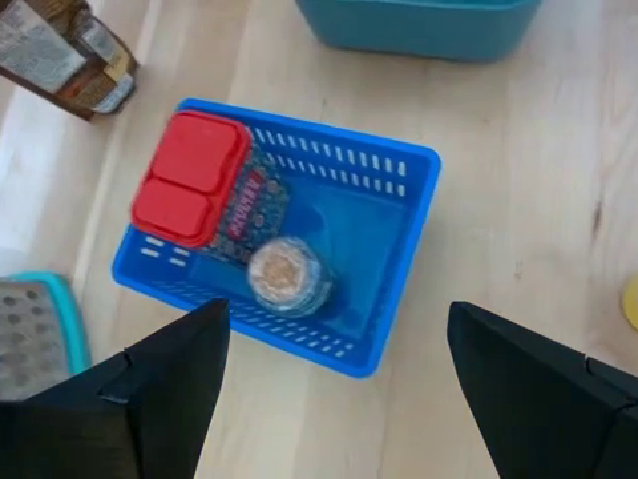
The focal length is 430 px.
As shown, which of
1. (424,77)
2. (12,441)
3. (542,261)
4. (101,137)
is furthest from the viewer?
(101,137)

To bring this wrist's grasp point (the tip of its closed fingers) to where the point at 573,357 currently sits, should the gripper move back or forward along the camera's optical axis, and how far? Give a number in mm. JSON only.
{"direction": "back", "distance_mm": 34}

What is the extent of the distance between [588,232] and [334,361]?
158 millimetres

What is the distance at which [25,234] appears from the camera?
0.32m

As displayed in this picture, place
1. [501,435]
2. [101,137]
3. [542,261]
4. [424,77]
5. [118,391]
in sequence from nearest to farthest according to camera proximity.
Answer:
[118,391] < [501,435] < [542,261] < [424,77] < [101,137]

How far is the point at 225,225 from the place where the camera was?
0.700ft

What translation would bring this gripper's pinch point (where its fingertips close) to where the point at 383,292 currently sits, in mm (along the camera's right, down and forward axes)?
(32, 10, 138)

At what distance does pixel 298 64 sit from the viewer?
0.30m

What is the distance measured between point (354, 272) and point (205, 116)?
121mm

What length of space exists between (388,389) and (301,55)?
23.0cm

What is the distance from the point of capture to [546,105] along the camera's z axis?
26.0 centimetres

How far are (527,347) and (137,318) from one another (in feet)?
0.87

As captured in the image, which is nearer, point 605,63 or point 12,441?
point 12,441

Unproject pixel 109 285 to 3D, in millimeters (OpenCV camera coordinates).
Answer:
(-149, 33, 297)

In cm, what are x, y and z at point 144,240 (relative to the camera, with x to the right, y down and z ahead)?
(-10.0, 0.0, 24.1)

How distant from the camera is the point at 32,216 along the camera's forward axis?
327mm

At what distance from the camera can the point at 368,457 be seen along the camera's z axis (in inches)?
9.29

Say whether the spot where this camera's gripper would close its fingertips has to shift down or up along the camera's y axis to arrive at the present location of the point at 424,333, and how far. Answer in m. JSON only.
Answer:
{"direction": "down", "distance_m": 0.033}

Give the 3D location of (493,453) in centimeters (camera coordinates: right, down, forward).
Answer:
(3.5, 4.3, 8.7)

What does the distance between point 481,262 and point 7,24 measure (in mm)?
305

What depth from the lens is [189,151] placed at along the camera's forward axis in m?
0.21

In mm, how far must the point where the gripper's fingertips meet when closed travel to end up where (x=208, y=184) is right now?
116

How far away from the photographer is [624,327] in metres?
0.23

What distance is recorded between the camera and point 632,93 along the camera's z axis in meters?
0.25

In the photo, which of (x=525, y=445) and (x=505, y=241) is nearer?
(x=525, y=445)

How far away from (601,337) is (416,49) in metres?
0.19
